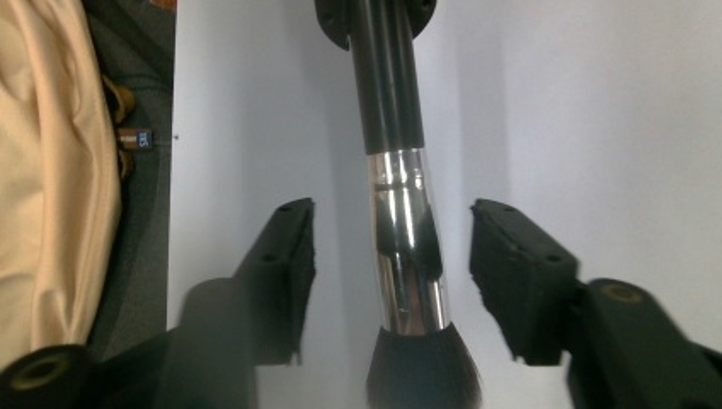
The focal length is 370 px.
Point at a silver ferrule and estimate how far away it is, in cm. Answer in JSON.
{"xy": [404, 227], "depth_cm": 8.7}
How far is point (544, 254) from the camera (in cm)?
7.0
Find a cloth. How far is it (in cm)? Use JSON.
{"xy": [58, 155], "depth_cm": 20.8}
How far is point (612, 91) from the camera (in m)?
0.160
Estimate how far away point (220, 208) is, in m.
0.175
